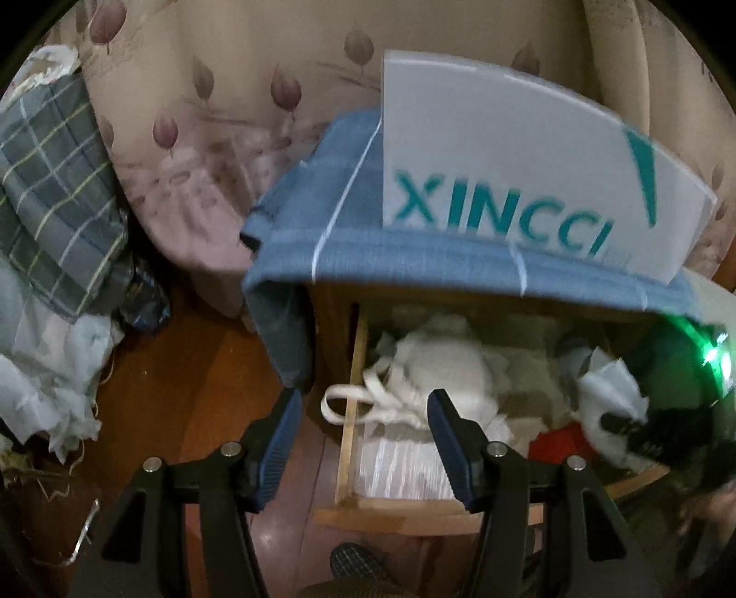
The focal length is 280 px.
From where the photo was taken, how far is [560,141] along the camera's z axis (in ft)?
0.37

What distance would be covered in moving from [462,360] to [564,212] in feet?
0.60

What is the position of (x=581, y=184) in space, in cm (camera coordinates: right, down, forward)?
(14.1, -8.5, 12.8)

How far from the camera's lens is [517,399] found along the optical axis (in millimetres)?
319

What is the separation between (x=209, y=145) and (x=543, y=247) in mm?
552

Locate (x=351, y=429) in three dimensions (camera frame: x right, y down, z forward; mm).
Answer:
(-11, 107, 251)

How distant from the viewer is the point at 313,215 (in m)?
0.18

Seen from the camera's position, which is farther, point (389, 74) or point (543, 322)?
point (543, 322)

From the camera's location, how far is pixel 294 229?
0.570ft

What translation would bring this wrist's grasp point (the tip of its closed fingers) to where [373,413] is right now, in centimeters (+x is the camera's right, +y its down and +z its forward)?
(1.0, 6.1, 13.6)

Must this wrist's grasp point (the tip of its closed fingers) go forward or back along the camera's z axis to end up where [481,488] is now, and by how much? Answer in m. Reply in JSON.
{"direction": "back", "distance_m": 0.070}

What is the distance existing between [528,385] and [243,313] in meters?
0.59

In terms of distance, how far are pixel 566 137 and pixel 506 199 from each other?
0.201 ft

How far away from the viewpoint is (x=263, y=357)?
648 mm

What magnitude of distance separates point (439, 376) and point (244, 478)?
9.35 inches

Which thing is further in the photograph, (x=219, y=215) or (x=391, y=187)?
(x=219, y=215)

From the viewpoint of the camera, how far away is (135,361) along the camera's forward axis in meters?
0.65

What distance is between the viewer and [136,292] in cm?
58.8

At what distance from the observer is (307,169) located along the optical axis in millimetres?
237

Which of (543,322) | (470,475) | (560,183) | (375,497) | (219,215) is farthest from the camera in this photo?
(219,215)

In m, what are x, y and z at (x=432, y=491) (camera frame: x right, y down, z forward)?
(0.076, 0.193, 0.262)

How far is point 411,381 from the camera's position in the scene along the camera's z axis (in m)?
0.27

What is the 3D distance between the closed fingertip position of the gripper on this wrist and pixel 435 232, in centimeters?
10.3

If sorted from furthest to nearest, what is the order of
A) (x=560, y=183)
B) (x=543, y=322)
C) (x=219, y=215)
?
(x=219, y=215)
(x=543, y=322)
(x=560, y=183)

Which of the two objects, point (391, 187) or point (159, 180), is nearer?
point (391, 187)

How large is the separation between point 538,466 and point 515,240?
143 millimetres

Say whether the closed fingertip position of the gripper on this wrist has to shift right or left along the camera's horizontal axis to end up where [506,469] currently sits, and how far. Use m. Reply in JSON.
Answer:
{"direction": "right", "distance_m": 0.039}
